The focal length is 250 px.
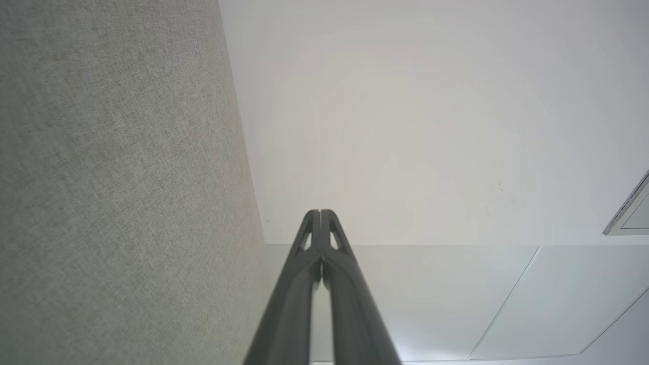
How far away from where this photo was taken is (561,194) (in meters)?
0.584

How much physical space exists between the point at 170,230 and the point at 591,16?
2.363 ft

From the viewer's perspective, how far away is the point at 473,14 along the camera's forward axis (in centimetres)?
41.8

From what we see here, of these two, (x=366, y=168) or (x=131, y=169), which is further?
(x=366, y=168)

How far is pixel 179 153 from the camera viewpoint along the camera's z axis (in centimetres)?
22.0

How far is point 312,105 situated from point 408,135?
0.213 meters

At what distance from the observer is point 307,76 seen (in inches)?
18.65

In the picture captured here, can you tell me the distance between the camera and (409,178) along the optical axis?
0.586 meters

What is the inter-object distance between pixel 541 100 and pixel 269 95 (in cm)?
54.5

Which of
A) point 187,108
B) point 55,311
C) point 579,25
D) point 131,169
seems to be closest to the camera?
point 55,311

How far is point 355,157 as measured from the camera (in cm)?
56.0

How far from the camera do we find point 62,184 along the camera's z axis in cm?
12.0

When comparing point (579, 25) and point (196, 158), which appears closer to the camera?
point (196, 158)

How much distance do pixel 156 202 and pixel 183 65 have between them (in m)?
0.137

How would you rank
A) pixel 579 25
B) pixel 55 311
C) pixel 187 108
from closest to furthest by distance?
1. pixel 55 311
2. pixel 187 108
3. pixel 579 25

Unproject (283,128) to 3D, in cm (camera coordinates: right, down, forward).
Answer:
(-8.9, -14.0, 52.9)

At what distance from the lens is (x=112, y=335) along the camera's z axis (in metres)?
0.148

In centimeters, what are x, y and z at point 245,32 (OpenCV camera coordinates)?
(-14.6, -29.6, 44.5)

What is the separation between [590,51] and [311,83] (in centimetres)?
53.3

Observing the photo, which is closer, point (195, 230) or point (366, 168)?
point (195, 230)

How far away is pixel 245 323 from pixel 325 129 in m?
0.389

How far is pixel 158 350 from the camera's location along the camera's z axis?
0.614 ft

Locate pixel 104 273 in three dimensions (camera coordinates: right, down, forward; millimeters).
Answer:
(-133, 48, 144)
